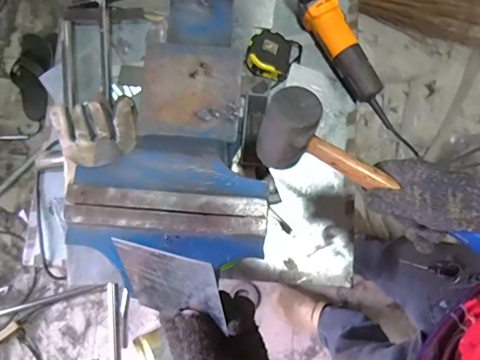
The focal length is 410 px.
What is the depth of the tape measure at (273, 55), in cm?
79.2
